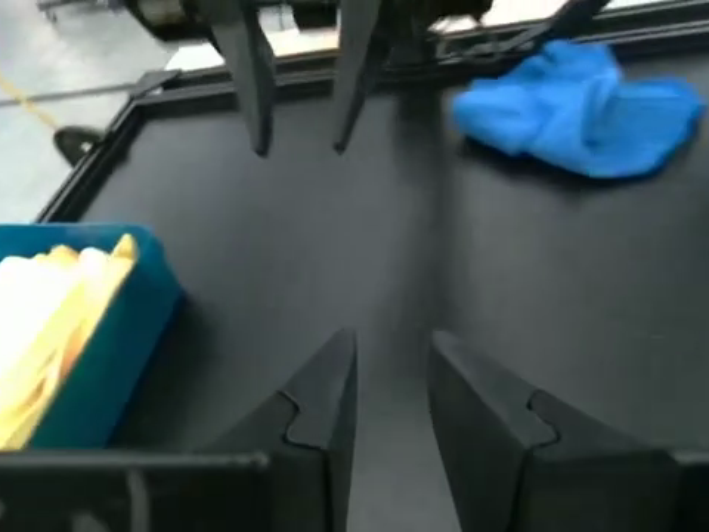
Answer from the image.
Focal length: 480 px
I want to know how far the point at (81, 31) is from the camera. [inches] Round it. About 132 inches.
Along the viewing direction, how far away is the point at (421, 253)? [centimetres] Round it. Estimated at 38 centimetres.
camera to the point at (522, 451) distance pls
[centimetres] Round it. The depth is 6 centimetres.
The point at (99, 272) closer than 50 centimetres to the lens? Yep
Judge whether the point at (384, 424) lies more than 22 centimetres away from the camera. Yep
